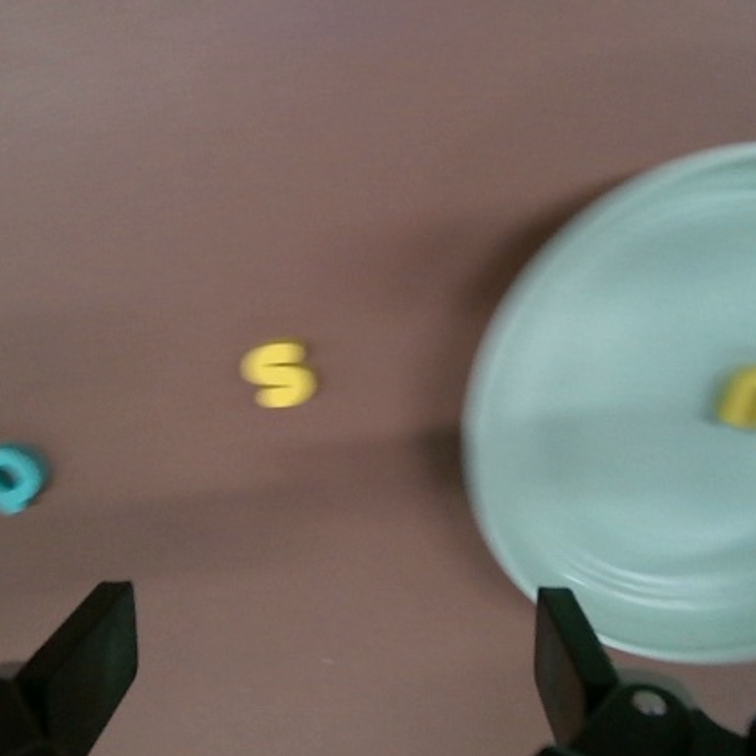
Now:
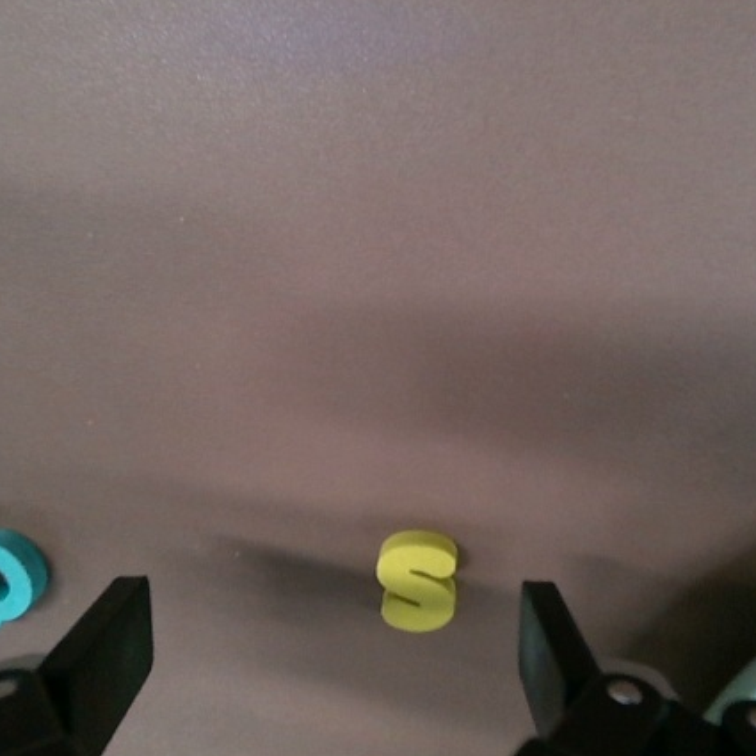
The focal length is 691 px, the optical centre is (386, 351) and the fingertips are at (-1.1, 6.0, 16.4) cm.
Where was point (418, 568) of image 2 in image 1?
[274, 360]
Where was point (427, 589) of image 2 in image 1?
[286, 374]
